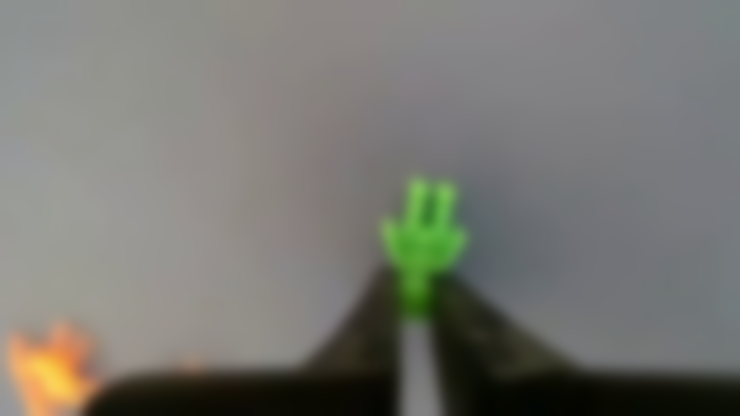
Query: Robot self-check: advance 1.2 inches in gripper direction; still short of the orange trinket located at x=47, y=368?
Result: No
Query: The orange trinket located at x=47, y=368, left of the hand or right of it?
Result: left
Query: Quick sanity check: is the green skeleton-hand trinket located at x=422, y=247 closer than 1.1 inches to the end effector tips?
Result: Yes
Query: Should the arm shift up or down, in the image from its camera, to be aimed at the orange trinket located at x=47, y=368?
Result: down
